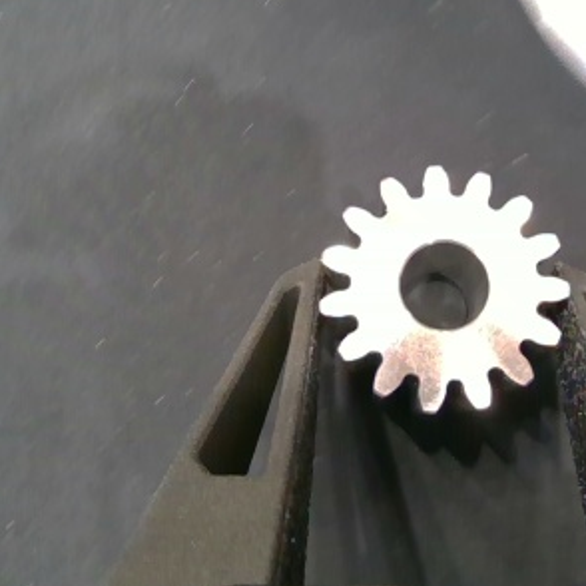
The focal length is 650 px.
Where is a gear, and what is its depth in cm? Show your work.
Location: (445, 246)
Edges: (350, 360), (521, 233)
Apparent span = √((521 − 350)² + (360 − 233)²) = 213 px
True span ≈ 3.7 cm
Distance from the camera = focal length × true span ÷ apparent span = 650 × 3.7 ÷ 213 = 11.3 cm
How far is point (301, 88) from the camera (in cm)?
14.2
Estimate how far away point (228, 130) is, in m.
0.140
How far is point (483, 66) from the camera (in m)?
0.144
